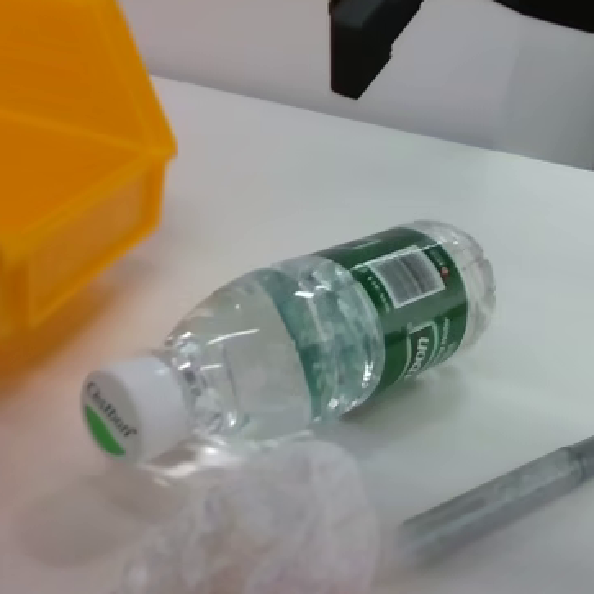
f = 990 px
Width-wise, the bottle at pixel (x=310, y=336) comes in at fifty-five millimetres.
